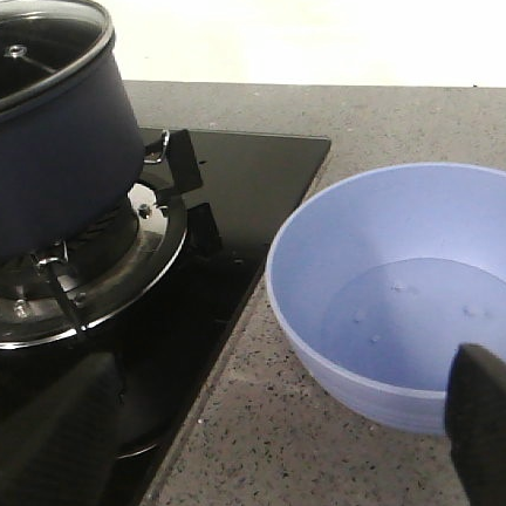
Query: For alignment with the bowl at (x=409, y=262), what lateral step should the arm take (inches)?
Result: 2.9 inches to the right
Query: Along the tool's pointing axis, how far past the tip is the bowl (inches)?
Result: About 8.2 inches
Query: Lateral offset direction of the pot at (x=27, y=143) relative to the TCP: left or right?
Result: Left
Query: How much up-down offset separates the pot from the TCP's approach line in the tool frame (inches)?
Result: 0.5 inches up
Query: Would the hand remain short of the pot following a 10 inches forward move along its axis? Answer yes or no.
Result: No
